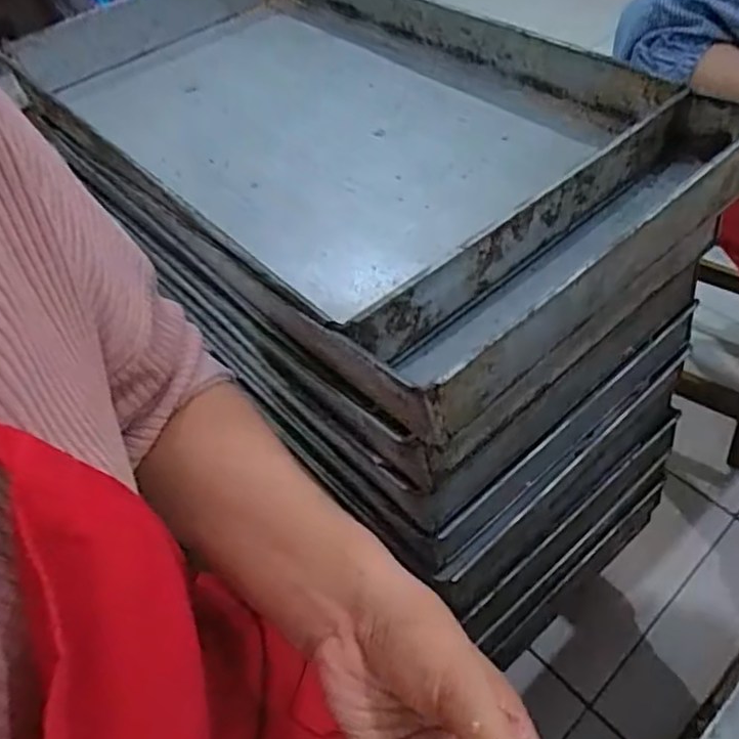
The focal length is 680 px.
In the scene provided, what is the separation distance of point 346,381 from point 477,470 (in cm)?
12.1

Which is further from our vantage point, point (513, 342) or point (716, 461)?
point (716, 461)

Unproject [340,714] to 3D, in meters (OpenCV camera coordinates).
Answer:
(-0.012, 0.144, 0.292)

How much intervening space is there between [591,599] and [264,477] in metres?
0.85

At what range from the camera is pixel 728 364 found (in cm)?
135.1

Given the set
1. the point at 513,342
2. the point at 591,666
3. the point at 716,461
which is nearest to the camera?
the point at 513,342

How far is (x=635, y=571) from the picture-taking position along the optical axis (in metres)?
1.08

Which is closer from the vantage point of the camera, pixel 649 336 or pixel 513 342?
pixel 513 342

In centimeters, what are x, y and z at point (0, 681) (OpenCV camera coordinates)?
(-12.4, 10.5, 24.3)

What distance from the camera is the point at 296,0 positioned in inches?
36.31

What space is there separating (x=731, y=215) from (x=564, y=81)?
0.30m

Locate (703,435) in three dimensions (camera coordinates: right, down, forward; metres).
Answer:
(0.596, 0.117, 1.174)

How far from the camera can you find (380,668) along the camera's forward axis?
0.934 feet

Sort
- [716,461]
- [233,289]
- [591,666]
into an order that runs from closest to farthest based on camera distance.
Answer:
[233,289] → [591,666] → [716,461]

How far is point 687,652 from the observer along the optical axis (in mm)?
1017

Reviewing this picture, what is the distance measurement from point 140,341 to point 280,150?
37.2 cm

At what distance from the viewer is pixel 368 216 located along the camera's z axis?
1.927 feet

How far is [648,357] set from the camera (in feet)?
2.01

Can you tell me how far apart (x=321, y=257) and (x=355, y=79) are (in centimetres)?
30.9

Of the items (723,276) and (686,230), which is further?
(723,276)

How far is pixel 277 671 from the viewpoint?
46.7 cm

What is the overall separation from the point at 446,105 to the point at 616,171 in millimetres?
254

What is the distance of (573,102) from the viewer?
615 mm
